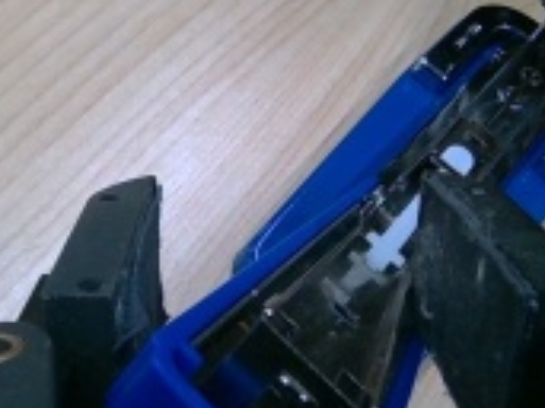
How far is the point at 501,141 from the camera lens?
18.7 cm

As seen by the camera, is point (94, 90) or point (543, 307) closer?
point (543, 307)

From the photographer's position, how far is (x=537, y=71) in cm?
20.6

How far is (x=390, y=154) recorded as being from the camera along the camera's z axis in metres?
0.192

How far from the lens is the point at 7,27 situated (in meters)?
0.193

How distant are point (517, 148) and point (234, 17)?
9.2cm

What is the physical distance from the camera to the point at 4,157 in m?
0.171

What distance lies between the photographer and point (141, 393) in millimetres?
72

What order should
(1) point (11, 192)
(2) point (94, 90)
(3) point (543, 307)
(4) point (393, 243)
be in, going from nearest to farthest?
1. (3) point (543, 307)
2. (4) point (393, 243)
3. (1) point (11, 192)
4. (2) point (94, 90)

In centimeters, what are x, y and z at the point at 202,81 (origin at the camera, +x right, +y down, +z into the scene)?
(-2.1, -3.5, 20.0)

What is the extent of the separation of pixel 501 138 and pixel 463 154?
0.015m

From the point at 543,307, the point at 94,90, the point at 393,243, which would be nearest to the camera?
the point at 543,307

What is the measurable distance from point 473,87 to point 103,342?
0.155 metres

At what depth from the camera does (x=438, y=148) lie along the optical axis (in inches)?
7.08

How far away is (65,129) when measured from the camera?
7.10 inches

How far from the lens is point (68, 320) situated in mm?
72

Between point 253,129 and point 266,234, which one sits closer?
point 266,234

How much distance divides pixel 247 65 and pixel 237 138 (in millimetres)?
27

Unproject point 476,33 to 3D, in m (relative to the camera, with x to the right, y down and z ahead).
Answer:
(0.061, -0.051, 0.215)

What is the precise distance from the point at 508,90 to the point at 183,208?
0.097 meters

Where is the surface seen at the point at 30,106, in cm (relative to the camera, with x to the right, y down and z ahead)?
(-6.5, -2.6, 18.1)

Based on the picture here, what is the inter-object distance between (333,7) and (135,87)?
0.075 meters
